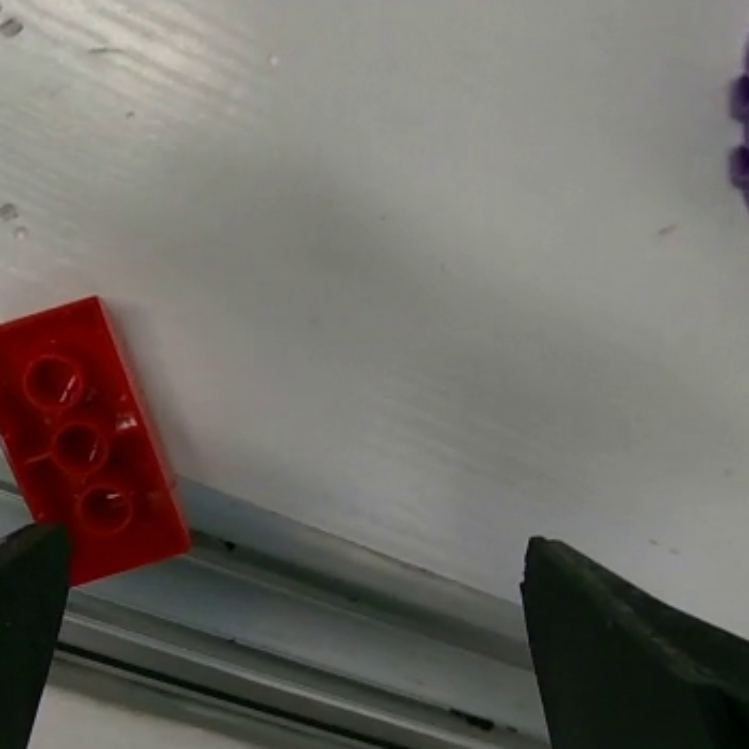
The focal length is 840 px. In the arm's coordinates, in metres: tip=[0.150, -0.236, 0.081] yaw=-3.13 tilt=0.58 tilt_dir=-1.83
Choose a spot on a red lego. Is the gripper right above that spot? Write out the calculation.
Red lego: pixel (69, 418)
Spot straight below the gripper: (253, 434)
Gap right in the picture: about -0.043 m
Gap up in the picture: about 0.011 m
Picture right, in the arm's axes = (cos(yaw), sin(yaw)) = (cos(-3.13), sin(-3.13)) = (-1.000, -0.012)
Picture up, in the arm's axes = (-sin(yaw), cos(yaw)) = (0.012, -1.000)
Move = gap right * picture right + gap up * picture up = -0.043 * (-1.000, -0.012) + 0.011 * (0.012, -1.000) = (0.043, -0.010) m
Goal = tip + move = (0.150, -0.236) + (0.043, -0.010) = (0.193, -0.246) m
Length of the move = sqrt(0.043^2 + (-0.010)^2) = 0.044 m
Lined up (within 0.02 m)? 0.044 >= 0.02, so no
